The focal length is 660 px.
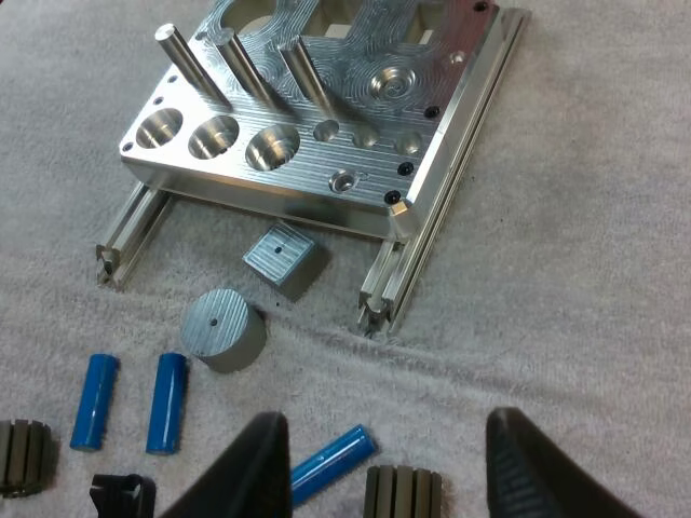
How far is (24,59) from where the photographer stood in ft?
2.356

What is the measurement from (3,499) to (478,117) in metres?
0.419

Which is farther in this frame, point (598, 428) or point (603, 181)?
point (603, 181)

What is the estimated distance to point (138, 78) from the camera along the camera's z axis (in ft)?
2.095

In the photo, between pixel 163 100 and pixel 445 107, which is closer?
pixel 445 107

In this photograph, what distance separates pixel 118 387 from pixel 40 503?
87mm

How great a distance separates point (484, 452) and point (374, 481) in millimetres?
68

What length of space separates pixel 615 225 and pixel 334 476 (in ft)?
0.753

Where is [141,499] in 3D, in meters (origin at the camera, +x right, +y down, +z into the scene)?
(-0.129, 0.140, 0.404)

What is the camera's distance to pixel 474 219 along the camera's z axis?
44.4 cm

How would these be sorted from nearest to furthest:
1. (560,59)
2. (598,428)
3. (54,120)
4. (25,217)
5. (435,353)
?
(598,428) < (435,353) < (560,59) < (25,217) < (54,120)

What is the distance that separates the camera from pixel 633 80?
1.511 ft

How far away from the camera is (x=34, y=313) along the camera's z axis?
1.721 feet

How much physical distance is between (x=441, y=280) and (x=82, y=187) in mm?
343

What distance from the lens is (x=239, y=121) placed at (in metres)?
0.478

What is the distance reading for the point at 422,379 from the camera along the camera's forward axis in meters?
0.398

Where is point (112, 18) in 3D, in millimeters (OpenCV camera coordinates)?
(-257, -267, 705)

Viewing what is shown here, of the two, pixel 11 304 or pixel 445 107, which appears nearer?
pixel 445 107

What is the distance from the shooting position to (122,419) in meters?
0.451

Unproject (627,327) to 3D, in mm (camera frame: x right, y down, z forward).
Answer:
(156, 33, 377)

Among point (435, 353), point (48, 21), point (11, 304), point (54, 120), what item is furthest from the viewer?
point (48, 21)

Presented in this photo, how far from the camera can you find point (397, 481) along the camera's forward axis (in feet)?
1.099

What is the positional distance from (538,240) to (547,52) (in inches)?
6.48
